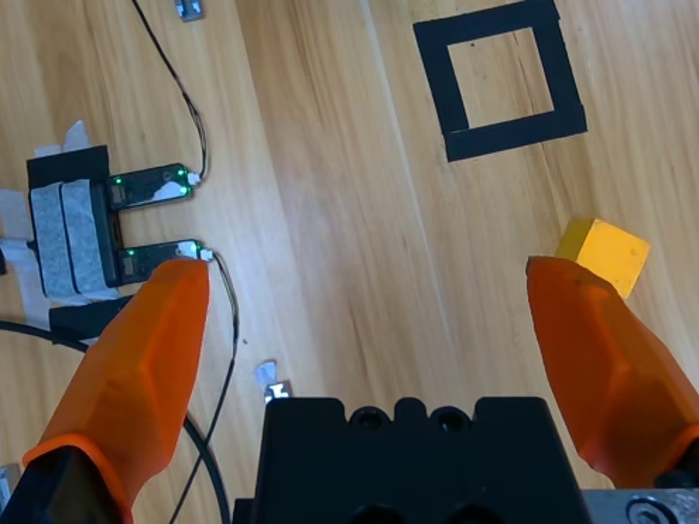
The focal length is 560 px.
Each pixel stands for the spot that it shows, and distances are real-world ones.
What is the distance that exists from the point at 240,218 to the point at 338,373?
0.125 meters

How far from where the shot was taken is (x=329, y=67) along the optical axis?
15.10 inches

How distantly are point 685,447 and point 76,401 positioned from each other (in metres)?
0.101

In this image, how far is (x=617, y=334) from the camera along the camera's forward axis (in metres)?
0.109

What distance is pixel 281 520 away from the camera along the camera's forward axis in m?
0.067

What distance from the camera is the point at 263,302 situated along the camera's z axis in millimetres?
379

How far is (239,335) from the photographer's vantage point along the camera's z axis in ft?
1.242

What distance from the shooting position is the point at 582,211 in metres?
0.386

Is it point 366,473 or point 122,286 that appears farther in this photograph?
point 122,286

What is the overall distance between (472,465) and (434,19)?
1.224 ft

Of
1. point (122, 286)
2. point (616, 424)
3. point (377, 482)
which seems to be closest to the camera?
point (377, 482)

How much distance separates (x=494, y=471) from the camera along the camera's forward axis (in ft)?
0.239

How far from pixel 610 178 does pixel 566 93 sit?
0.067 m

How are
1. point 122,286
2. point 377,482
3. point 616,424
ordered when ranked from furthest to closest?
point 122,286
point 616,424
point 377,482

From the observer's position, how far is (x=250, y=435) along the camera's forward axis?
37.7 cm

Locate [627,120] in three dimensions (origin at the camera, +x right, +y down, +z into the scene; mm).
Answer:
(198, -100, 388)

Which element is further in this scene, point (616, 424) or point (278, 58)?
point (278, 58)

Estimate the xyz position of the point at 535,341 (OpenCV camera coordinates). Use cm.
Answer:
(12.9, 5.4, 38.4)

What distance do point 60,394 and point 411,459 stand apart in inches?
14.48

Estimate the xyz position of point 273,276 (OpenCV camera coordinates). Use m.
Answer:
(-0.052, 0.009, 0.380)

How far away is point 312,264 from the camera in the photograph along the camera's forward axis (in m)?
0.381

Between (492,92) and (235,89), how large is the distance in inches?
7.09
